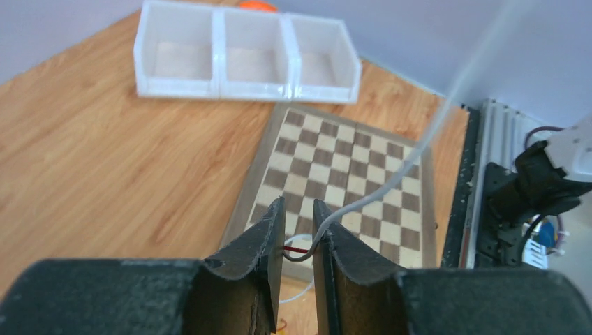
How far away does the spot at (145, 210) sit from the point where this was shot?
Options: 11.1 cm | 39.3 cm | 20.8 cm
39.3 cm
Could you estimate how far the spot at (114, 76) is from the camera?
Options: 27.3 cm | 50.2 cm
50.2 cm
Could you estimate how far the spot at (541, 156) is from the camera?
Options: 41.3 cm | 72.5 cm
41.3 cm
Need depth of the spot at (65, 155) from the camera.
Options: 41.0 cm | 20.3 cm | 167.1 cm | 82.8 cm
41.0 cm
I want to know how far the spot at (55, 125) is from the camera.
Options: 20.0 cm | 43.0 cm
43.0 cm
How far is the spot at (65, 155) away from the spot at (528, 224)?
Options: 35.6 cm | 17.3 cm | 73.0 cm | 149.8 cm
73.0 cm
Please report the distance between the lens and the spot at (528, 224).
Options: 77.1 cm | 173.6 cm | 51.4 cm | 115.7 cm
51.4 cm
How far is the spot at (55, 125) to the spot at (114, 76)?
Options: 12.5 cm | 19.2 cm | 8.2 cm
12.5 cm
